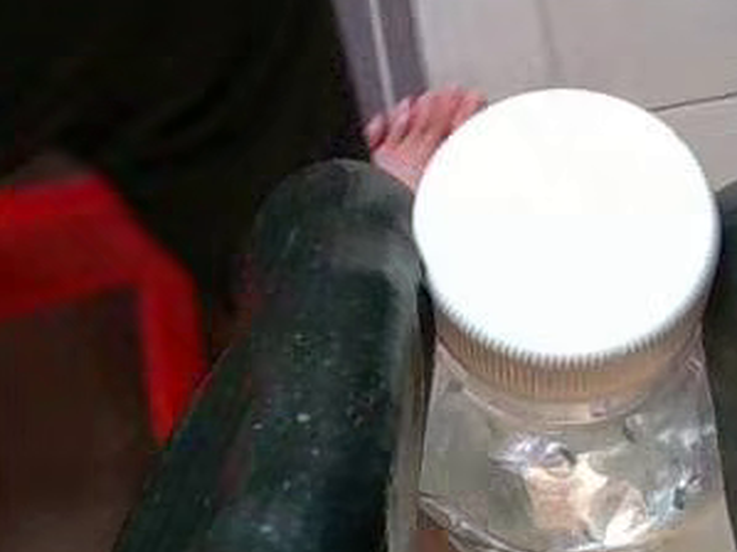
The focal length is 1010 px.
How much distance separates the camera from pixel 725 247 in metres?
0.09

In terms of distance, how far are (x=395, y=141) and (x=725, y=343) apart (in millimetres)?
577

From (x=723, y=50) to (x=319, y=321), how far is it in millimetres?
599

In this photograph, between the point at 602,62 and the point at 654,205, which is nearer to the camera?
the point at 654,205

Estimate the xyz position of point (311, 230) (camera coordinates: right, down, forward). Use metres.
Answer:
(-0.004, -0.004, 0.083)

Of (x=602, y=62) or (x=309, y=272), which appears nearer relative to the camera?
(x=309, y=272)

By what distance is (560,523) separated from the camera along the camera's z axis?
0.398 ft

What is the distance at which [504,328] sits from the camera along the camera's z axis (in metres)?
0.08

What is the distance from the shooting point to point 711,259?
83 millimetres

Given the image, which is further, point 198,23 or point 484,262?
point 198,23

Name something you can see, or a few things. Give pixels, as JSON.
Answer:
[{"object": "water bottle", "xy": [565, 395]}]

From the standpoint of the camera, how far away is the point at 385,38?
0.69 m

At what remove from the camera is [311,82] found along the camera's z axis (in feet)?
1.06

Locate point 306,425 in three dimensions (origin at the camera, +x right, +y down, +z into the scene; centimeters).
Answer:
(-0.3, 0.9, 6.2)

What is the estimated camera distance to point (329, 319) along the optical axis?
0.07 metres

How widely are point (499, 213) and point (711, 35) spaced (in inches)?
22.67

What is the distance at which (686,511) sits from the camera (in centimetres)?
12.0

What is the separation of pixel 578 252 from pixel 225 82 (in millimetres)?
231
